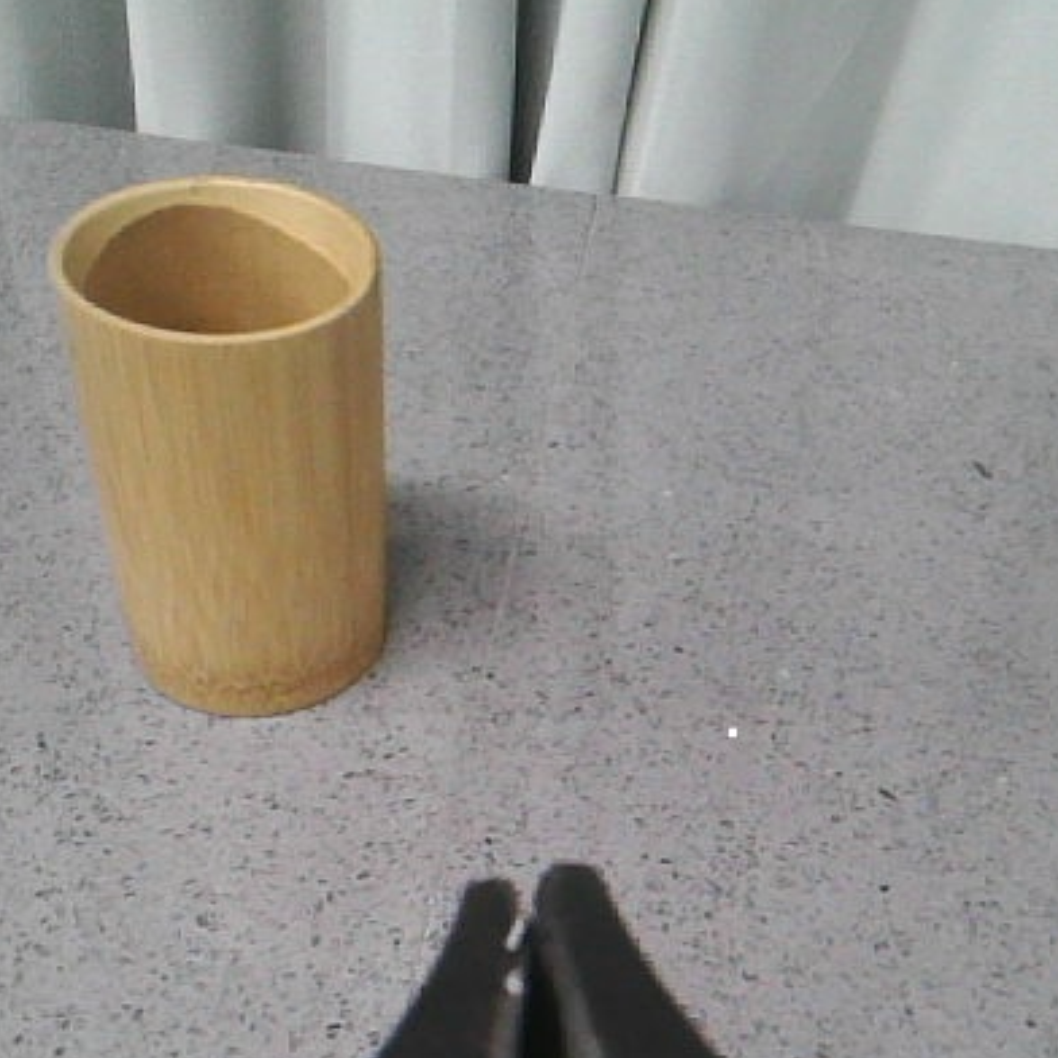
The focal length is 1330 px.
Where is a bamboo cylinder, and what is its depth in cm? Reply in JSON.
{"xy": [217, 298], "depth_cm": 37.2}
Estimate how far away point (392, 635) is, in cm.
41.6
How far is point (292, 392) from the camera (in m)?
0.312
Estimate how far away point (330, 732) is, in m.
0.384
